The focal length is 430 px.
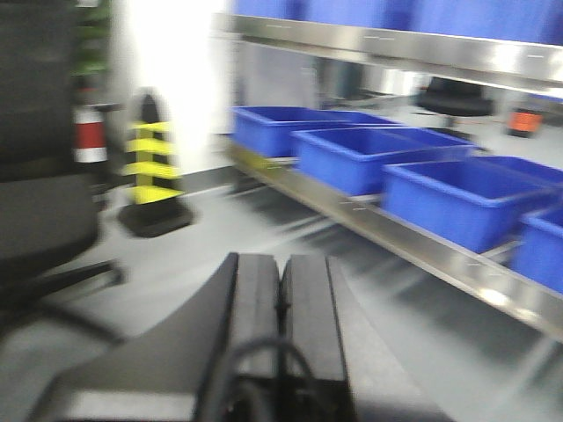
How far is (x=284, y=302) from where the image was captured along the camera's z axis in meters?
0.096

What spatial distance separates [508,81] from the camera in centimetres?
100.5

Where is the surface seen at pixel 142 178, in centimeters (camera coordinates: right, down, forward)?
(-60.7, -6.3, 201.9)

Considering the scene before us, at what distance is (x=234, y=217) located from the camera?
2.218m

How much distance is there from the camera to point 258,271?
0.354 feet

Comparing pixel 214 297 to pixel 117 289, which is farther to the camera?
pixel 117 289

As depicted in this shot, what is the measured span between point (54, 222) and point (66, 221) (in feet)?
0.081

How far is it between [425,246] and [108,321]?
1046mm

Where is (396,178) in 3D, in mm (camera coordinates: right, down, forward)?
(384, -42, 1355)

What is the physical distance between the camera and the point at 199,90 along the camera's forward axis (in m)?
2.153

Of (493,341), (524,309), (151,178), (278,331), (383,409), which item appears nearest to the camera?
(383,409)

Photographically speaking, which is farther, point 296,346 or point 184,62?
point 184,62

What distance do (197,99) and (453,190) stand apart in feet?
4.554

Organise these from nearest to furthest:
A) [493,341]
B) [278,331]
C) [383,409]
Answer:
[383,409], [278,331], [493,341]

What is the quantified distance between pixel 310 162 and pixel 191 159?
0.865m

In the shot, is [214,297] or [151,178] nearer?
[214,297]

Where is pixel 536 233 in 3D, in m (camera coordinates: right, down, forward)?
(0.638, 0.102, 1.063)

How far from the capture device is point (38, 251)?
96.0 centimetres

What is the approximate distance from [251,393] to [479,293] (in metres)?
1.273

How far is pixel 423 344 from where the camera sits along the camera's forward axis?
1.468 meters

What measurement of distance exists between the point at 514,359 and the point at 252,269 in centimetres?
162.6

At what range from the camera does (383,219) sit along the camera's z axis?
4.613 feet

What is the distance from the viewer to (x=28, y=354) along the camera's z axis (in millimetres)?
1285
